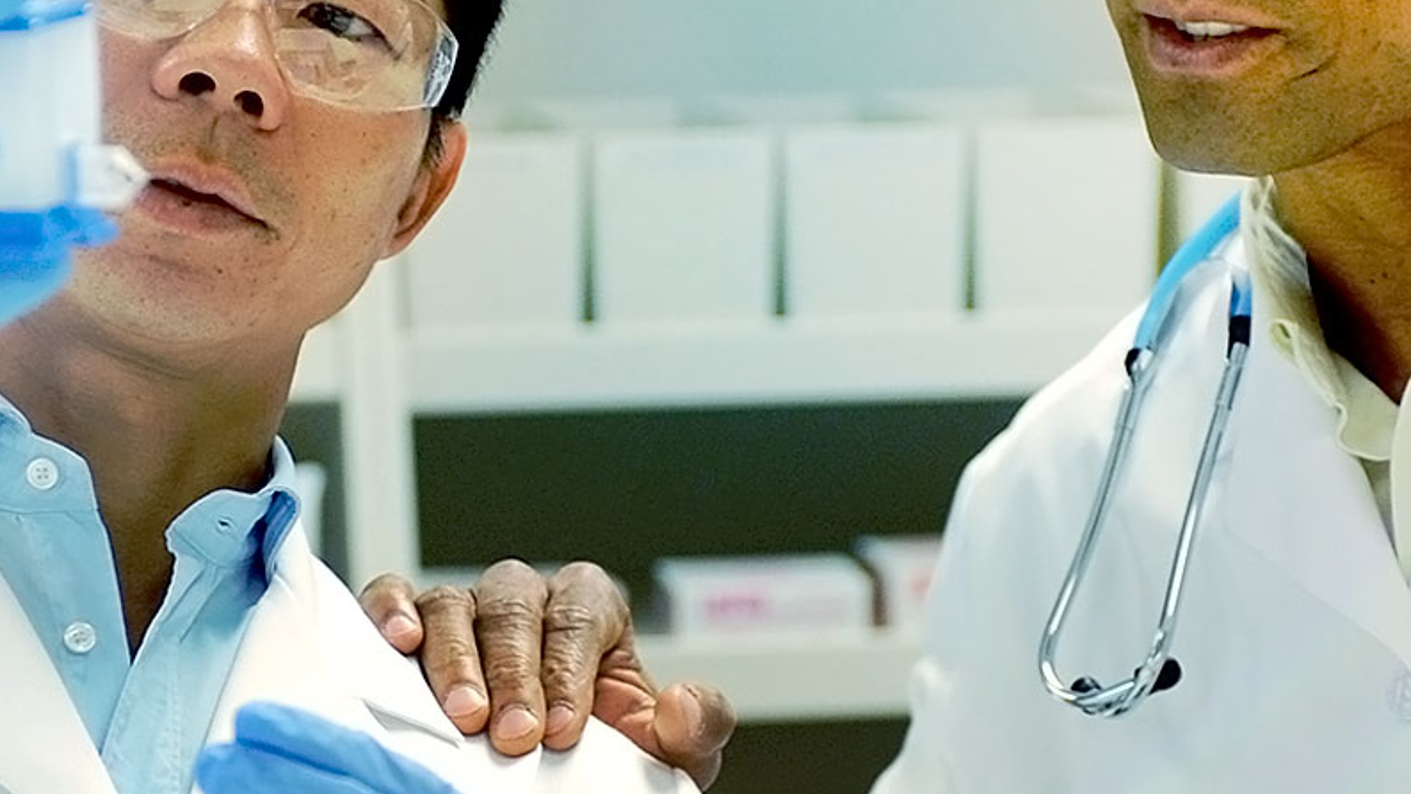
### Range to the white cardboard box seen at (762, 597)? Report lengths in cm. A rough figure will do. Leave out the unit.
184

